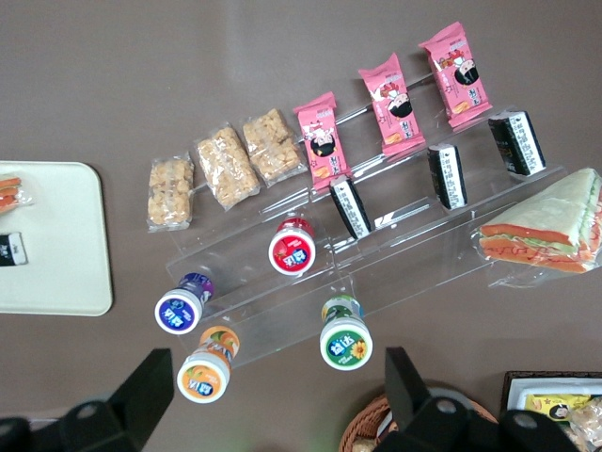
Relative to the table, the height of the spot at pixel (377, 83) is 57 millimetres.
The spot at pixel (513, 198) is 138 millimetres above the table.
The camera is 573 millimetres above the table.
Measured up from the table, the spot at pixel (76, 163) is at 0 millimetres.
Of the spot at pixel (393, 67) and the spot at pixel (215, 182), the spot at pixel (215, 182) is lower.
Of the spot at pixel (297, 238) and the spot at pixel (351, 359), the spot at pixel (351, 359) is higher.
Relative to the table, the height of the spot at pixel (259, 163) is 44 millimetres.
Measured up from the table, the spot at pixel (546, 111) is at 0 millimetres.
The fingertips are 434 millimetres off the table.
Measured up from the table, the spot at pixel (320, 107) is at 57 millimetres.
